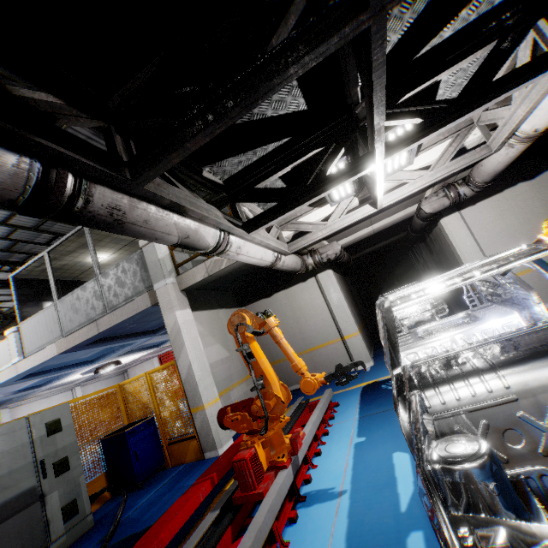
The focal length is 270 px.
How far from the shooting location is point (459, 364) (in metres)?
1.85

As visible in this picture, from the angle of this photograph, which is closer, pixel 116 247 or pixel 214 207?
pixel 214 207

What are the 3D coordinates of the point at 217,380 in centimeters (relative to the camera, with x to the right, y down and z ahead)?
(-148, 282, 725)

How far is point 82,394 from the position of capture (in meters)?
19.5

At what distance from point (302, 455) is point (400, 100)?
4785 millimetres

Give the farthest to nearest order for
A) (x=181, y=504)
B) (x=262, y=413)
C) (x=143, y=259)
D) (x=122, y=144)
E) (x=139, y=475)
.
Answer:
1. (x=143, y=259)
2. (x=139, y=475)
3. (x=262, y=413)
4. (x=181, y=504)
5. (x=122, y=144)

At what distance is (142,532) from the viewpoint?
402 cm

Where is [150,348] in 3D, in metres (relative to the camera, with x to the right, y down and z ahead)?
(-7.18, 4.35, 15.89)

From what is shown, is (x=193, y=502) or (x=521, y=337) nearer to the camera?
(x=521, y=337)

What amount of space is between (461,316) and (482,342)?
10.2ft

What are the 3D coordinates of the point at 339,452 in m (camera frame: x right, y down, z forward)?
(0.97, 2.64, 4.05)

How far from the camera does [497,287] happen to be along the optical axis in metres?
4.04

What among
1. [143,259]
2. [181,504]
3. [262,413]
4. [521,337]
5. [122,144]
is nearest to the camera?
[521,337]

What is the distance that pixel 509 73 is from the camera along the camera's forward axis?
9.71 ft

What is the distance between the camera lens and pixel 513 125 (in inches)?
154

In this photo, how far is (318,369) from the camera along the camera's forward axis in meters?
9.08

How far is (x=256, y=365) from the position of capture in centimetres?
370

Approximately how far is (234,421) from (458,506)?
288cm

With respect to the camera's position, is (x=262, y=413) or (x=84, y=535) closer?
(x=262, y=413)

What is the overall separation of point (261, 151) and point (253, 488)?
410 cm

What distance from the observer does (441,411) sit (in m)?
1.73

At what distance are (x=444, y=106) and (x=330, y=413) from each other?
5587 millimetres

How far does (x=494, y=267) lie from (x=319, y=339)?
7.21 m
